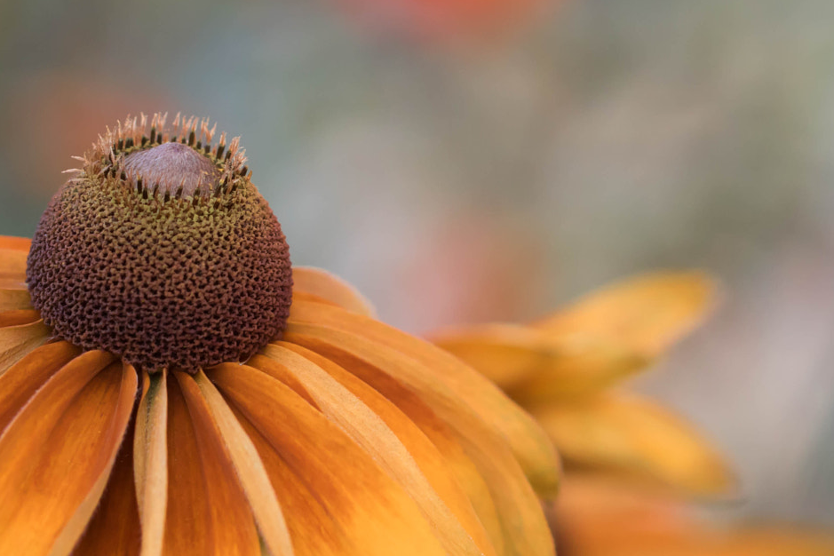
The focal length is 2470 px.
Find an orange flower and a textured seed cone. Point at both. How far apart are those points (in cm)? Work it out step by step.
Orange flower: at (107, 480), depth ≈ 20.7 cm
Textured seed cone: at (162, 251), depth ≈ 21.5 cm
Difference in the image plane ≈ 2.0 cm
Depth difference = 21.5 - 20.7 = 0.8 cm
Total distance = √(difference in the image plane² + depth difference²) = √(2.0² + 0.8²) = 2.2 cm
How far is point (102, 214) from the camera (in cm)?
21.8
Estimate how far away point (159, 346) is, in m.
0.216
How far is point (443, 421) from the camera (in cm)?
22.2
